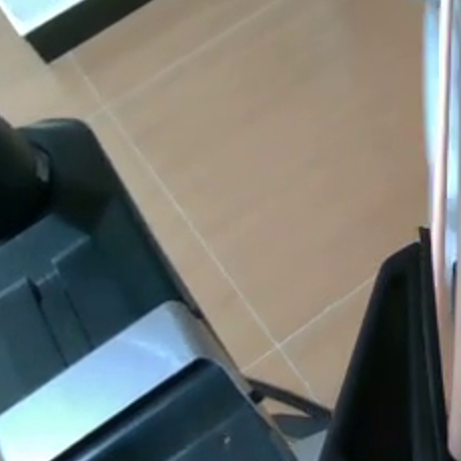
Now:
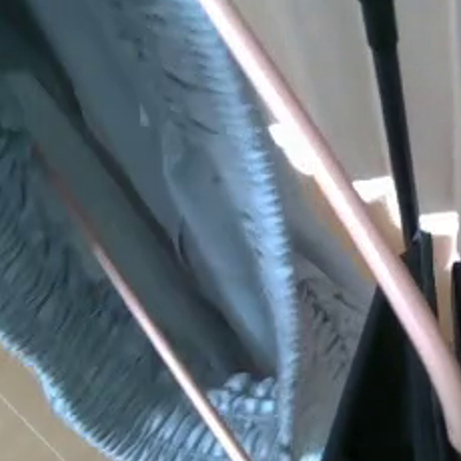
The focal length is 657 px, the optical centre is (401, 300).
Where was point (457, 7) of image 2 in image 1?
out of view
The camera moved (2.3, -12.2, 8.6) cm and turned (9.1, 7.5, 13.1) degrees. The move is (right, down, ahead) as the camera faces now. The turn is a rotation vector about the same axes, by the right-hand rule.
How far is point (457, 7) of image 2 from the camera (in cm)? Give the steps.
Same point in image 1: out of view, so can't triangulate
Estimated depth ≈ 81.3 cm
